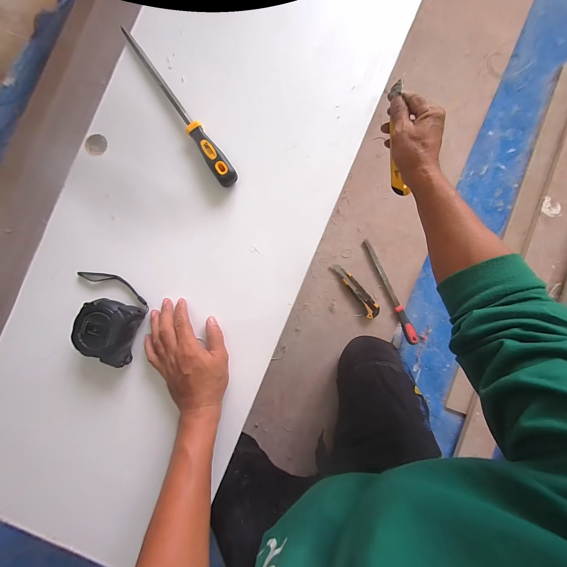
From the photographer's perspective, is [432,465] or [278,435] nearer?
[432,465]

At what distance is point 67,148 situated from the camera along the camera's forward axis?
446 millimetres

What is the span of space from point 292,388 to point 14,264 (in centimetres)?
62.9

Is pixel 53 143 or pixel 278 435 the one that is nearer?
pixel 53 143

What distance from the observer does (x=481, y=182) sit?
0.684m

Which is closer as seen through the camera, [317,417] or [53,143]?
[53,143]

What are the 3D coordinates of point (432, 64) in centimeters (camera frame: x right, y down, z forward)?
(40.2, -59.1, 68.2)

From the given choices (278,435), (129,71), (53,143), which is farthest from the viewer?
(278,435)

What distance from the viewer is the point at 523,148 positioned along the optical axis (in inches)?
28.00

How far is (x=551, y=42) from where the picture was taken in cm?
71.6

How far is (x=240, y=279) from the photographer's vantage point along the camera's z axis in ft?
1.293

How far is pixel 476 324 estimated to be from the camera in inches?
10.39

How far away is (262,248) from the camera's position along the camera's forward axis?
0.390 meters

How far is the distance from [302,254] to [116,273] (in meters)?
0.287

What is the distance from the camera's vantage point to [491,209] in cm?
69.5

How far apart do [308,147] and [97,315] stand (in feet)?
1.286

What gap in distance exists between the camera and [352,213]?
686 mm

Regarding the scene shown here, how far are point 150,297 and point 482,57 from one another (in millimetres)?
1015

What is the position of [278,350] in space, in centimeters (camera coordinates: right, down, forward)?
(-1.3, 17.8, 67.3)

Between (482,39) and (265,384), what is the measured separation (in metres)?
1.098

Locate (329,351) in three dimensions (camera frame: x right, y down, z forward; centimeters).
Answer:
(12.6, 18.6, 69.3)

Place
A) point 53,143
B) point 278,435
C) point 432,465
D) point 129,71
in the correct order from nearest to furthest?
point 432,465
point 129,71
point 53,143
point 278,435

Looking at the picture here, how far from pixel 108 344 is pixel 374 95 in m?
0.536
